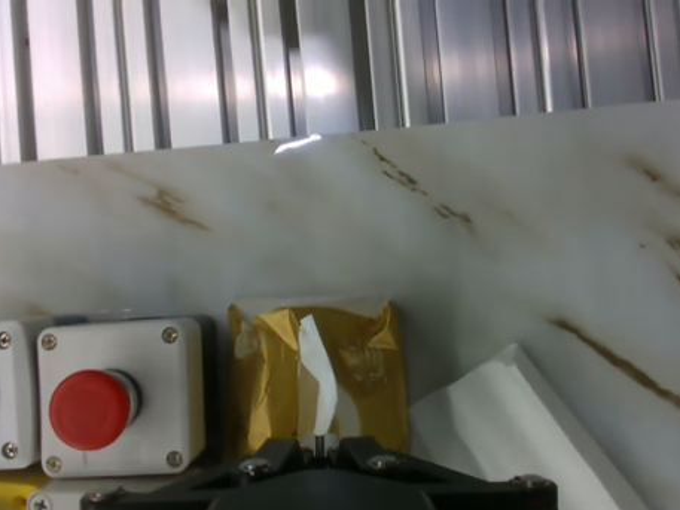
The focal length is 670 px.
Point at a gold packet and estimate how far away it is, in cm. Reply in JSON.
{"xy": [278, 387], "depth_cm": 33.9}
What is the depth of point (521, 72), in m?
0.380
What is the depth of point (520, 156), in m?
0.377
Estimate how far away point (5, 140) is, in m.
0.396
